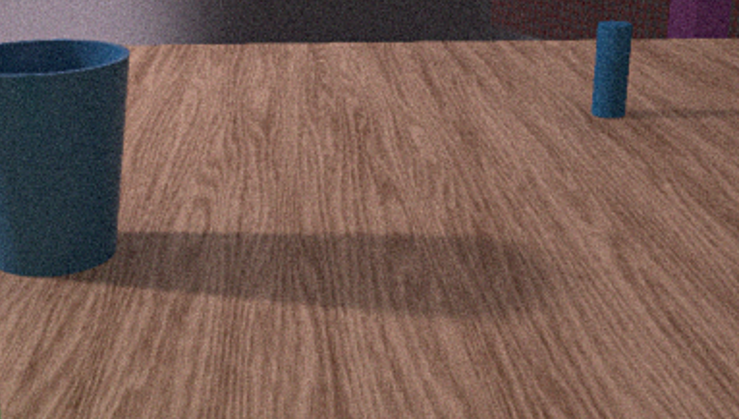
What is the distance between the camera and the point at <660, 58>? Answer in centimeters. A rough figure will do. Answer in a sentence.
From the lens, the point at <660, 58> is about 90 centimetres away.

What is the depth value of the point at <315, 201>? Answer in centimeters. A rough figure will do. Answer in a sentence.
The distance between the camera and the point at <315, 201> comes out to 55 centimetres.

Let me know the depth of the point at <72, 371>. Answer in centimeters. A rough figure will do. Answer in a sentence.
The point at <72, 371> lies at roughly 37 centimetres from the camera.

